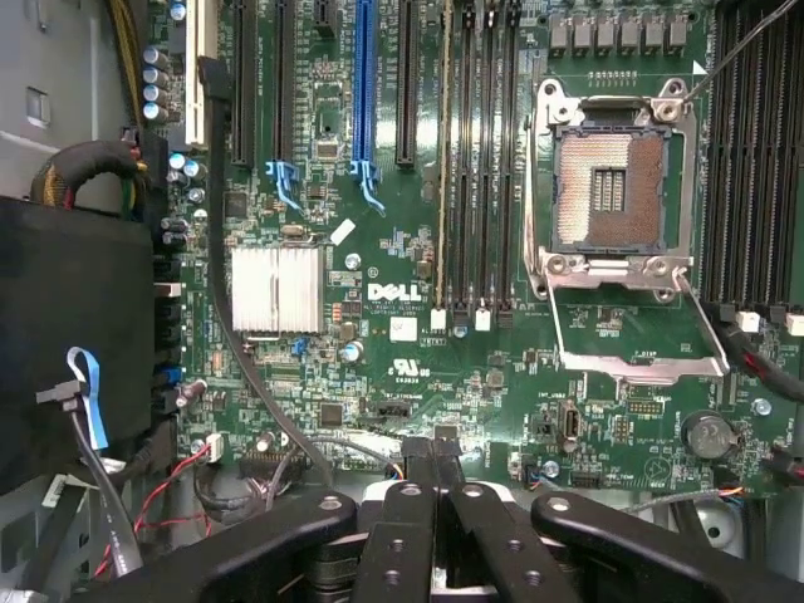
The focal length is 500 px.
Operator: Which way, left or right, should the robot turn its wrist to bring the processor socket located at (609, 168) to the middle of the picture? Return JSON.
Robot: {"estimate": "right"}
Operator: Sliding a ruler held flat across the picture from its bottom edge upward, which of the finned silver heatsink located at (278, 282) or the processor socket does the ruler reach first? Return JSON.
Robot: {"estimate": "the finned silver heatsink"}
Operator: If the arm adds an item to the right end of the row formed by the finned silver heatsink and the processor socket, which one does it go next to, the processor socket or the finned silver heatsink? Return JSON.
Robot: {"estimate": "the processor socket"}
